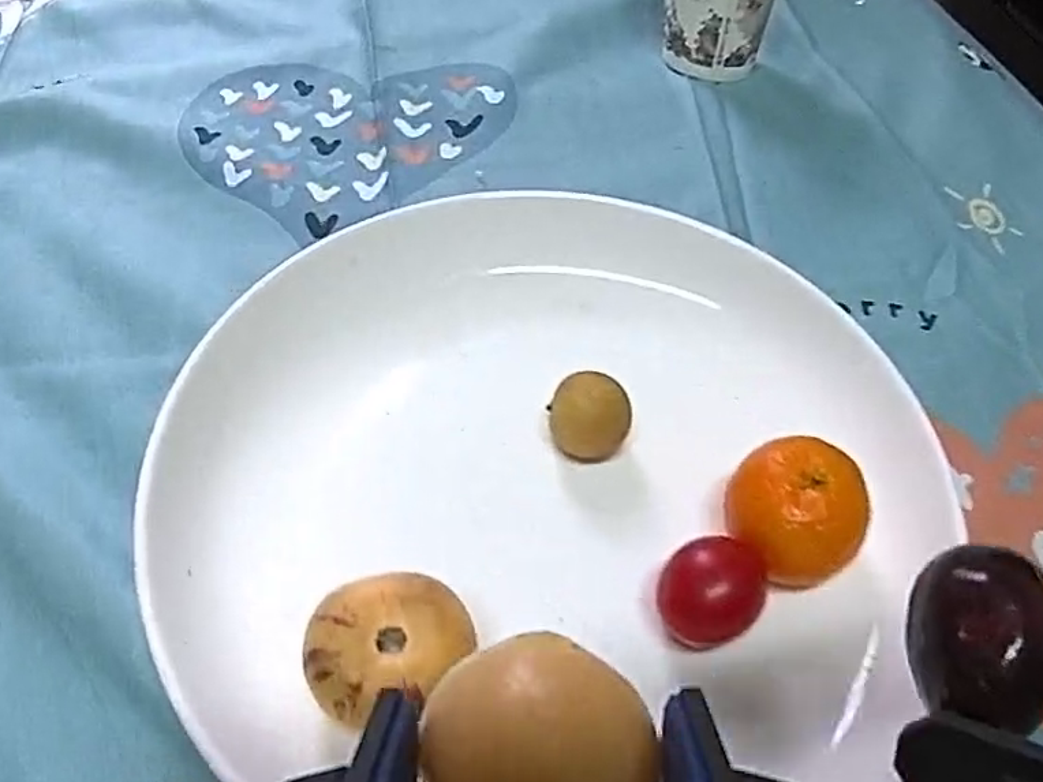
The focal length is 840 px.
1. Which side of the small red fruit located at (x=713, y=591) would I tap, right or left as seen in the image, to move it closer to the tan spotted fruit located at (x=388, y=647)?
right
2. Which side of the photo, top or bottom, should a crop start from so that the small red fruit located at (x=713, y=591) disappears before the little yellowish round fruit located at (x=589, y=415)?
bottom
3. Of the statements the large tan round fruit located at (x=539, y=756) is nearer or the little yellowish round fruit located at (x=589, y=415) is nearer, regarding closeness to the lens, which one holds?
the large tan round fruit is nearer
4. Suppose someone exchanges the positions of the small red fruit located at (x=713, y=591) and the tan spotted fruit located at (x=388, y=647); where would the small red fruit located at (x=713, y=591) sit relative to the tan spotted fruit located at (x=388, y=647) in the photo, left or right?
left
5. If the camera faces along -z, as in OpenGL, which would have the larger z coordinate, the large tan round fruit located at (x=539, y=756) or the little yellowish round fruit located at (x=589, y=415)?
the large tan round fruit
